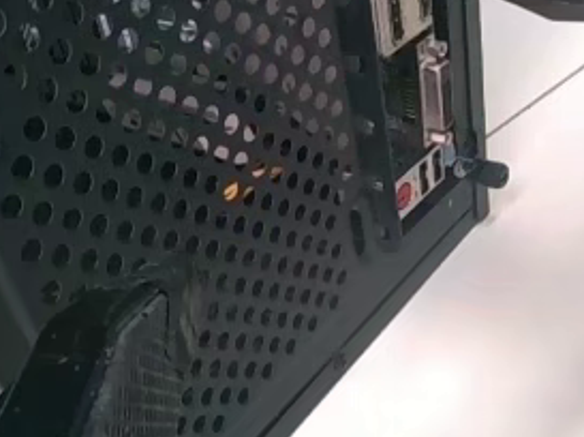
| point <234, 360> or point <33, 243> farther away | point <234, 360> |
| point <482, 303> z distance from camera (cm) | 28.5 |
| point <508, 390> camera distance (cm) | 25.4 |
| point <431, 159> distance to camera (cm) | 27.5 |
